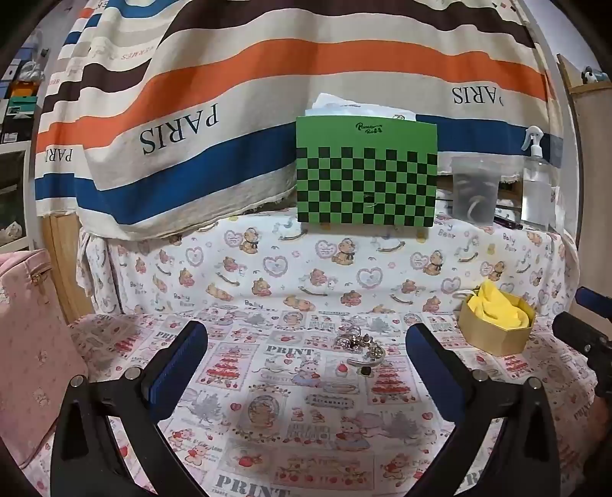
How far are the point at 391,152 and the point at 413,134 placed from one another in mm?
38

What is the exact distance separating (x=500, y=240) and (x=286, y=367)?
1.161 ft

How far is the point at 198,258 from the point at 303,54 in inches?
14.33

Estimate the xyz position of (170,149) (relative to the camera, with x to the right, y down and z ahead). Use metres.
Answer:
(-0.189, -0.149, 0.267)

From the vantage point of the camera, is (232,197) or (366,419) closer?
(366,419)

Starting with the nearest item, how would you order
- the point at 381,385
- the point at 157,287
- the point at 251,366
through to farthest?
1. the point at 381,385
2. the point at 251,366
3. the point at 157,287

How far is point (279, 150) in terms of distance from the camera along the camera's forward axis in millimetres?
316

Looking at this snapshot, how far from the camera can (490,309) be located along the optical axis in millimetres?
272

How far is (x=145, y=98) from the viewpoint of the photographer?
0.687ft

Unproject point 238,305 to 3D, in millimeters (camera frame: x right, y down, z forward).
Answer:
(-107, 81, 361)

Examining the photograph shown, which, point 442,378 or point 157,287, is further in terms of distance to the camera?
point 157,287

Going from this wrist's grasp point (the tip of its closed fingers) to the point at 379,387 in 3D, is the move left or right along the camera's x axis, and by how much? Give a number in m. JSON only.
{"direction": "right", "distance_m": 0.074}

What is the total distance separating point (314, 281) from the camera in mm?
327

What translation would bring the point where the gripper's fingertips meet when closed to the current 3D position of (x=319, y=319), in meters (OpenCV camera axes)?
(0.021, 0.055, 0.191)

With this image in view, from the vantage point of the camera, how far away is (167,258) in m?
0.350

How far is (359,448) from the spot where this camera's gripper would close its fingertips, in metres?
0.122

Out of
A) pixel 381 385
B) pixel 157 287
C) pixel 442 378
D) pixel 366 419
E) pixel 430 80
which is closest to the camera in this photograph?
pixel 442 378

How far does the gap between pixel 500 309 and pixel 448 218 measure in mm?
169

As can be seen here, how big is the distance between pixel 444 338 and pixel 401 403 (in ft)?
0.423

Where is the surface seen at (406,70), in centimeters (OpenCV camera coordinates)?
(17.1, -31.1, 27.7)

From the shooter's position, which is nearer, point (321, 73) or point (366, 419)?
point (366, 419)

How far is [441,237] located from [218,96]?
0.370 metres

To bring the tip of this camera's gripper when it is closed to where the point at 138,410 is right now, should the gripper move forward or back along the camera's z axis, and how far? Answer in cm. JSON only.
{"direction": "back", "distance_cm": 8.5}

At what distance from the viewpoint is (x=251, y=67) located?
240 millimetres

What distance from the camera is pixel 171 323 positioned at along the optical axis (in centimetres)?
30.6

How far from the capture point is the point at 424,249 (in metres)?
0.295

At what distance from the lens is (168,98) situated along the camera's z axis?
0.227 m
